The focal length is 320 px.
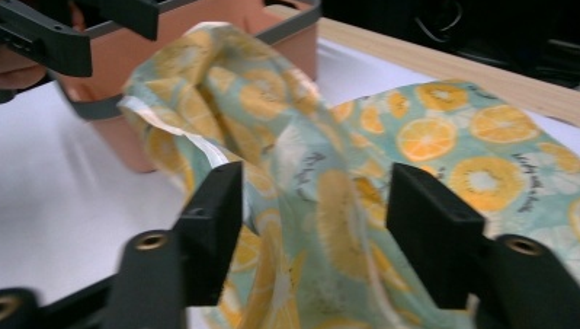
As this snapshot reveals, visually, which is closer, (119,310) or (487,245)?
(119,310)

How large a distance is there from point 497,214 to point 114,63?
44.4cm

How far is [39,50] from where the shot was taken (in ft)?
0.492

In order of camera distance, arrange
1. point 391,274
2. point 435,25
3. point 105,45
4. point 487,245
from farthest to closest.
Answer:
point 435,25
point 105,45
point 391,274
point 487,245

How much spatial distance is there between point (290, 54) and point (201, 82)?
0.531 ft

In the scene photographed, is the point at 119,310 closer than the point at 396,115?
Yes

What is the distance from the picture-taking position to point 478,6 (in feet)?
4.591

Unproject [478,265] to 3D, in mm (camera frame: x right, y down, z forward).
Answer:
(39, 21, 65)

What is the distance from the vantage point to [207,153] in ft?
0.519

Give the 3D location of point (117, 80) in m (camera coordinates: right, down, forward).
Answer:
(-0.228, -0.110, 0.410)

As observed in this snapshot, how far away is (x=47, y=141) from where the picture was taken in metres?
0.375

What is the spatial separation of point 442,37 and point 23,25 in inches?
67.65

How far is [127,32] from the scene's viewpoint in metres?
0.392

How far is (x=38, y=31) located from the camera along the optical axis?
145 millimetres

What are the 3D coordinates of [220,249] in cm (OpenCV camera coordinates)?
(-1.6, 1.9, 7.0)

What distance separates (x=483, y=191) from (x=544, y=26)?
61.49 inches

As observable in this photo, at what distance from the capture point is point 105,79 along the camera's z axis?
400mm

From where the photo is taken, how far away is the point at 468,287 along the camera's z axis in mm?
69

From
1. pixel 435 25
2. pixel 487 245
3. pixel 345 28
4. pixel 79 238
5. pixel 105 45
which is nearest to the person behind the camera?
pixel 487 245

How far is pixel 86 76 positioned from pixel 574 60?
2.052 meters

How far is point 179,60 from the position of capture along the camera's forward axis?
0.199 meters

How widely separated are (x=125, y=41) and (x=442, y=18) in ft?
5.021

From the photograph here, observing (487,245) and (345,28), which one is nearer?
(487,245)
